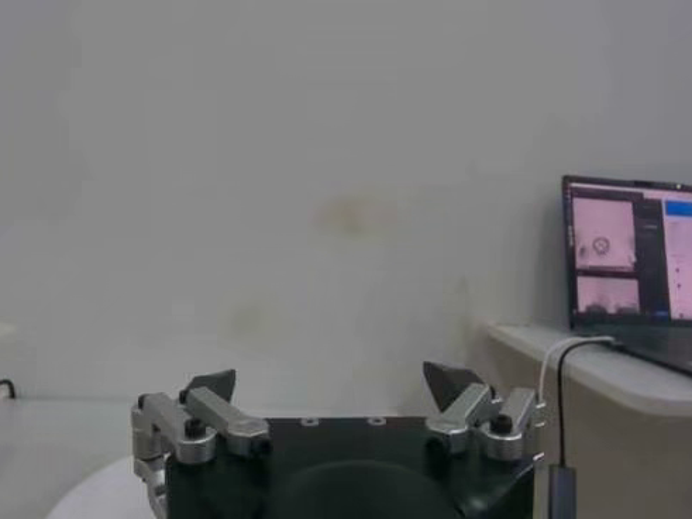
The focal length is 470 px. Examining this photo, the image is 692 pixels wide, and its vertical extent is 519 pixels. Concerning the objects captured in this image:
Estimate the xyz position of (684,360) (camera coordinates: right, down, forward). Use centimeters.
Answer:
(40.1, 12.0, 57.7)

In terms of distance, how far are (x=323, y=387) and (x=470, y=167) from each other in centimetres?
43.8

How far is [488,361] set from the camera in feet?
2.671

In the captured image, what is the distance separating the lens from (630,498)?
2.630 ft

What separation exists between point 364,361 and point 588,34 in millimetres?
665

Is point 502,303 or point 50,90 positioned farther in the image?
point 502,303

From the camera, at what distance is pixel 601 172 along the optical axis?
2.744 feet

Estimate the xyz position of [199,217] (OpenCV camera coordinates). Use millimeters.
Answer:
(-232, -65, 719)

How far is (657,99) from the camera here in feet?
2.767

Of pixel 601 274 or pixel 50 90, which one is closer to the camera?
pixel 50 90

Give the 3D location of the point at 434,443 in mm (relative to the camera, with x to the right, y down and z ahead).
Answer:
(30, 62, 157)

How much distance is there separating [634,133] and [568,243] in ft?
0.828

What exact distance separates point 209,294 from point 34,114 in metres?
0.384

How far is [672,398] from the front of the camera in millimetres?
464

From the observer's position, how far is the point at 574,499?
509 millimetres

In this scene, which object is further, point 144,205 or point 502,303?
point 502,303

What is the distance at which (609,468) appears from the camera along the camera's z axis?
2.613 feet

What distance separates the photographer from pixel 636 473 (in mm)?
803

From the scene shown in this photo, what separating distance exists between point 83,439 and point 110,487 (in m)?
0.156

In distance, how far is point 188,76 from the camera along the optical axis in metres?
0.705

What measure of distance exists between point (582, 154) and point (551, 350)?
393 millimetres
